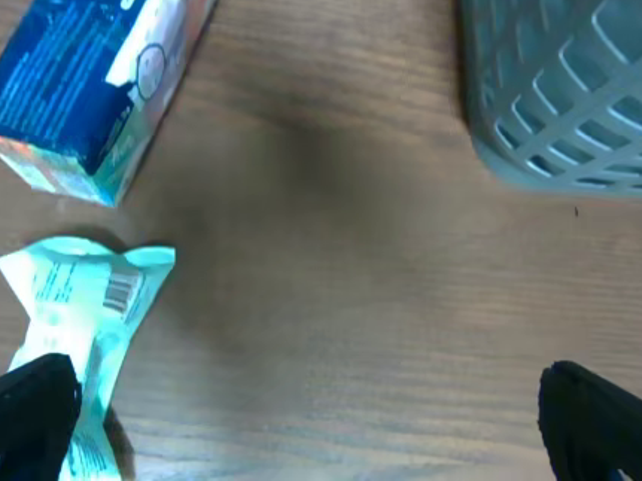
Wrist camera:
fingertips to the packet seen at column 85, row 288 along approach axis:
109 mm
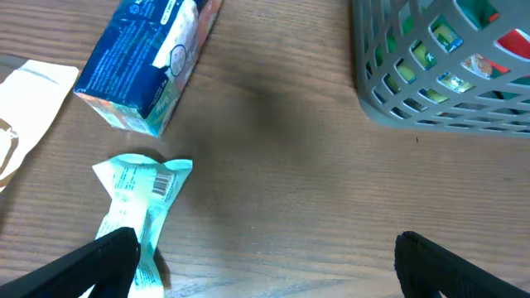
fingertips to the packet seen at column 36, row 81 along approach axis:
179 mm
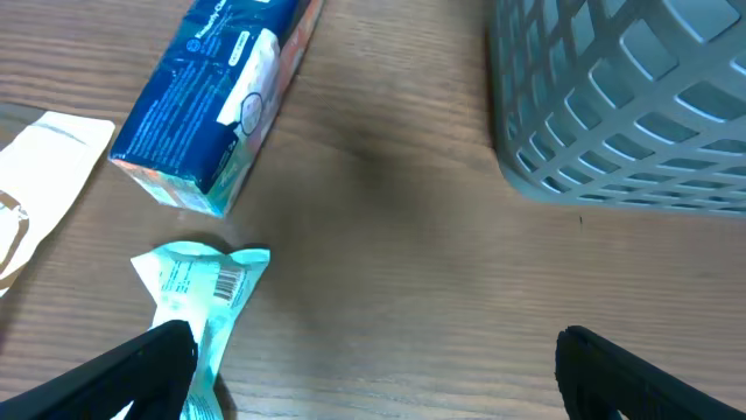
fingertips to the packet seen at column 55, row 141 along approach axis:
178 mm
